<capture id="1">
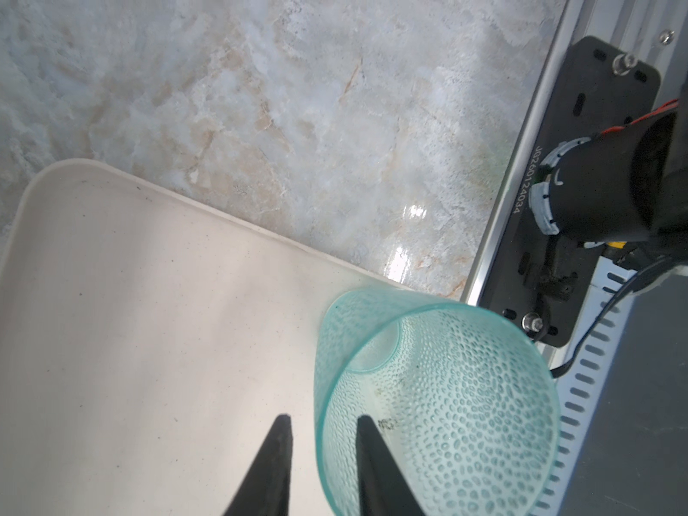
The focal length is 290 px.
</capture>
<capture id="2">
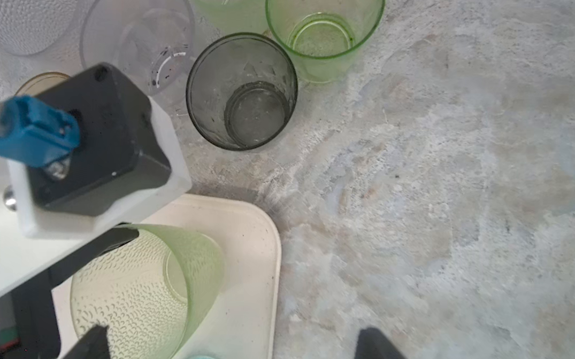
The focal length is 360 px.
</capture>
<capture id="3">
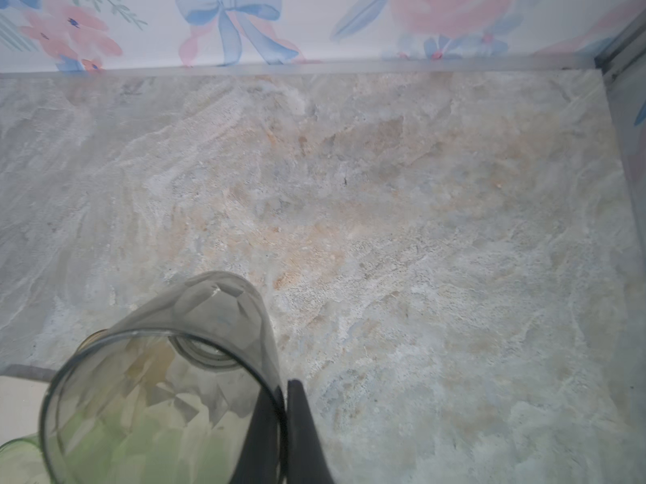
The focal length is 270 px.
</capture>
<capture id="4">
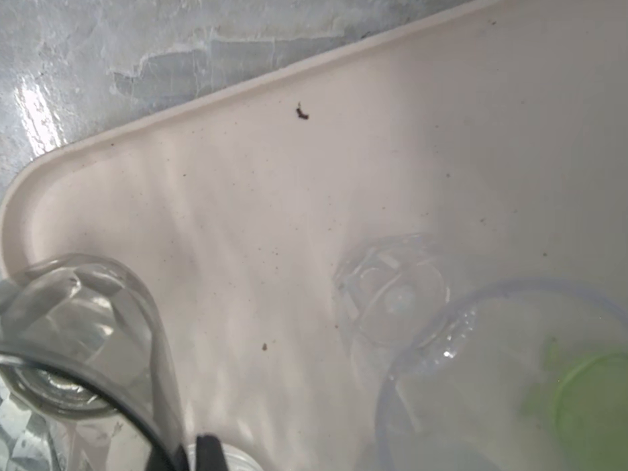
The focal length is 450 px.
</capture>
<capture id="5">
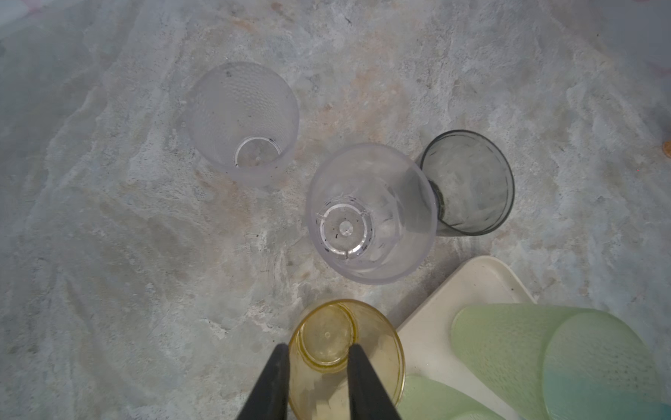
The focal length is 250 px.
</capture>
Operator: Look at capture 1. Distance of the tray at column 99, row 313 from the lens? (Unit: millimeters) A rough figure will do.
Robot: ~175 millimeters
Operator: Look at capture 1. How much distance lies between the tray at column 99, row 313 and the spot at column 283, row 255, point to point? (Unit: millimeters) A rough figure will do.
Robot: ~122 millimeters
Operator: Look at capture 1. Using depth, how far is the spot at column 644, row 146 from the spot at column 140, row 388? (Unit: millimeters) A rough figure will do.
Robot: ~313 millimeters
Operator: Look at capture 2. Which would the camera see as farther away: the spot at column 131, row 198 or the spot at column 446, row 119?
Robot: The spot at column 446, row 119
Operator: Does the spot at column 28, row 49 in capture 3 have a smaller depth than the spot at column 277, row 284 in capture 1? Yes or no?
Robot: No
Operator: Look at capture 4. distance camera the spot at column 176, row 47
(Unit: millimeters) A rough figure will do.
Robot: ~151 millimeters
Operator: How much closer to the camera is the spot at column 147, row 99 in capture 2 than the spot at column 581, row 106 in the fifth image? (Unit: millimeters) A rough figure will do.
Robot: 219 millimeters
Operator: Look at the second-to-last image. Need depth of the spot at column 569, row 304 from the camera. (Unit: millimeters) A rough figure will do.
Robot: ~204 millimeters
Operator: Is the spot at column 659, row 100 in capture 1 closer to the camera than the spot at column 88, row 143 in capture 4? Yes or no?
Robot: No
